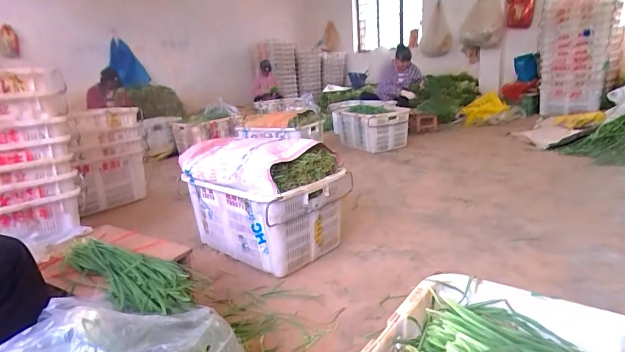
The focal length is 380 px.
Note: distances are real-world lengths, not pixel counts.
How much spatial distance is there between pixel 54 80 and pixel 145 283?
125.6 centimetres

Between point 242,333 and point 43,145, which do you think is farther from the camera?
point 43,145

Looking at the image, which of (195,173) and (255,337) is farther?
(195,173)

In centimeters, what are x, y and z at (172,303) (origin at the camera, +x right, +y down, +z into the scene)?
(-36.5, 33.1, 98.7)

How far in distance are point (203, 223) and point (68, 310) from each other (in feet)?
3.507

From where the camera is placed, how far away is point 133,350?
2.533 ft

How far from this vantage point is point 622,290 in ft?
4.332

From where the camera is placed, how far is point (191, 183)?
1.747 m

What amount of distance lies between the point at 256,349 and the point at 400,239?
0.886 metres

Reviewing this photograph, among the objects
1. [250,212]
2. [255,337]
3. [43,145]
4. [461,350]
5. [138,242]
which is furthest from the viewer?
[43,145]

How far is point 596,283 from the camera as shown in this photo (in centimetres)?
135.3

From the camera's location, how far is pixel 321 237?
1622 millimetres

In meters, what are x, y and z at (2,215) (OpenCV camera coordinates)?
(-1.282, 0.161, 1.571)

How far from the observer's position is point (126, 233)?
1.427 meters

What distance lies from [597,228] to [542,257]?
42.6cm

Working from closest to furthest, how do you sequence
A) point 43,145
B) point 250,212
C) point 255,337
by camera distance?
1. point 255,337
2. point 250,212
3. point 43,145

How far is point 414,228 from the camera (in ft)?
6.116

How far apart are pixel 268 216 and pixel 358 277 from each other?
17.87 inches

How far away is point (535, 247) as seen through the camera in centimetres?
159.6

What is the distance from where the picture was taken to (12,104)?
1610 mm

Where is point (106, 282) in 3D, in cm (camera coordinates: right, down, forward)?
(-56.8, 29.2, 104.6)

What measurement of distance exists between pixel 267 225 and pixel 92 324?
2.303 ft

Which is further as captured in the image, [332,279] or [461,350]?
[332,279]
